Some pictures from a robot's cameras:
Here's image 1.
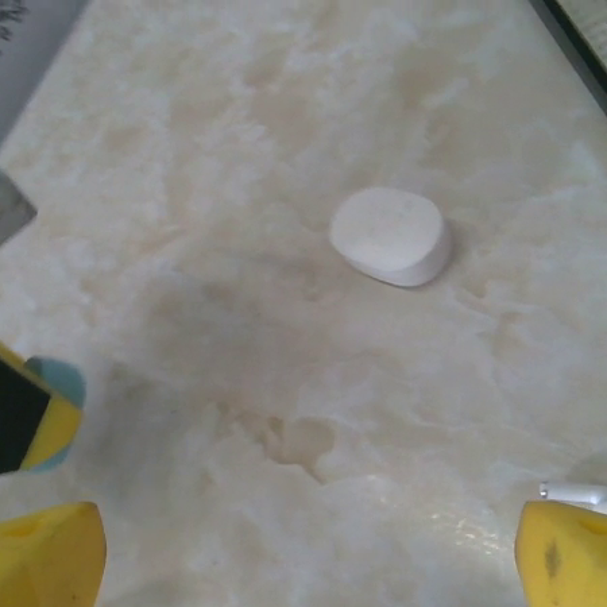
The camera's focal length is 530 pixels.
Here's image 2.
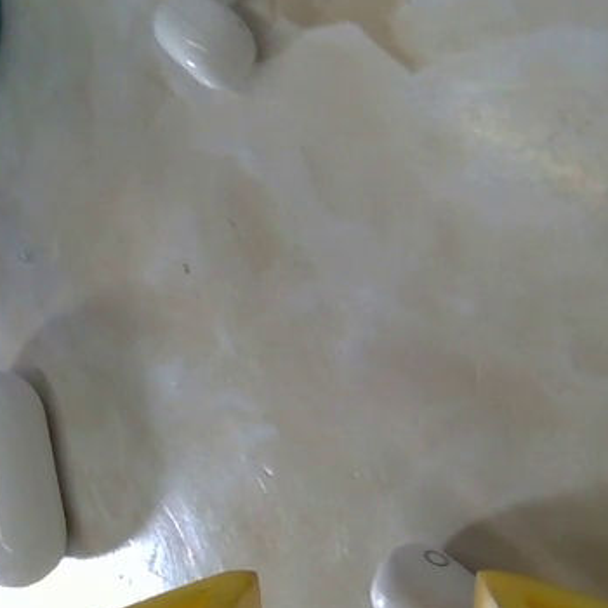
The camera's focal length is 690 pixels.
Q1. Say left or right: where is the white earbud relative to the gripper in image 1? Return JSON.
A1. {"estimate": "right"}

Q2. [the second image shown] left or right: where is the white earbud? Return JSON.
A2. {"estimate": "right"}

